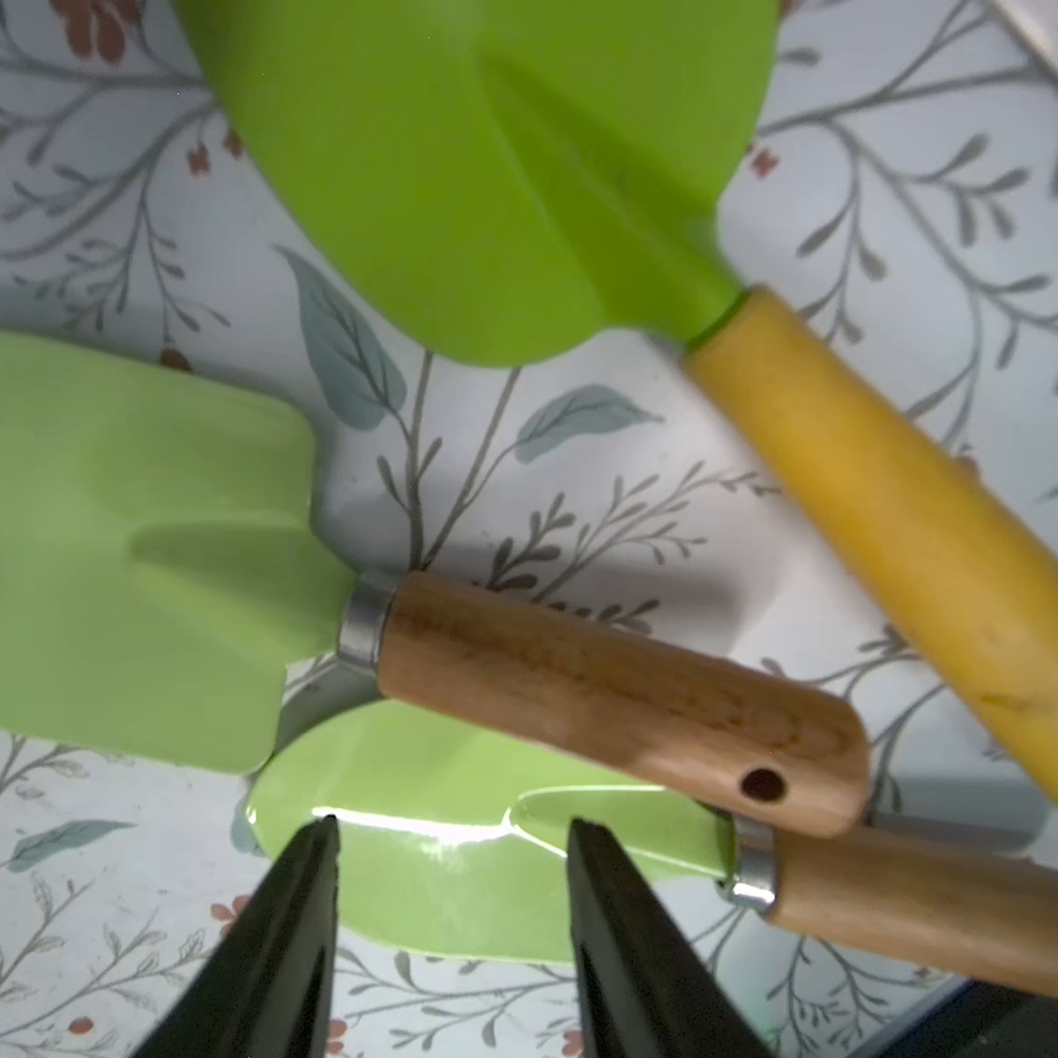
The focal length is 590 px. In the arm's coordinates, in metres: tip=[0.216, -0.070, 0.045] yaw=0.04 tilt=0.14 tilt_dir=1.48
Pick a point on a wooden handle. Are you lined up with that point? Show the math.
Wooden handle: pixel (556, 666)
Where the gripper would land: (460, 718)
Error right in the picture ≈ 0.016 m
Error up in the picture ≈ 0.025 m
Picture right, in the arm's axes = (cos(yaw), sin(yaw)) = (cos(0.04), sin(0.04)) = (0.999, 0.040)
Picture up, in the arm's axes = (-sin(yaw), cos(yaw)) = (-0.040, 0.999)
Move = error right * picture right + error up * picture up = 0.016 * (0.999, 0.040) + 0.025 * (-0.040, 0.999) = (0.015, 0.026) m
Target = tip + move = (0.216, -0.070) + (0.015, 0.026) = (0.231, -0.044) m
Length of the move = sqrt(0.015^2 + 0.026^2) = 0.030 m
Lined up (within 0.02 m)? 0.030 >= 0.02, so no
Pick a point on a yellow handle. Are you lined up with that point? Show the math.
Yellow handle: pixel (965, 558)
Where the gripper would land: (460, 718)
Error right in the picture ≈ 0.078 m
Error up in the picture ≈ 0.044 m
Picture right, in the arm's axes = (cos(yaw), sin(yaw)) = (cos(0.04), sin(0.04)) = (0.999, 0.040)
Picture up, in the arm's axes = (-sin(yaw), cos(yaw)) = (-0.040, 0.999)
Move = error right * picture right + error up * picture up = 0.078 * (0.999, 0.040) + 0.044 * (-0.040, 0.999) = (0.076, 0.047) m
Target = tip + move = (0.216, -0.070) + (0.076, 0.047) = (0.292, -0.023) m
Length of the move = sqrt(0.076^2 + 0.047^2) = 0.089 m
Lined up (within 0.02 m)? 0.089 >= 0.02, so no
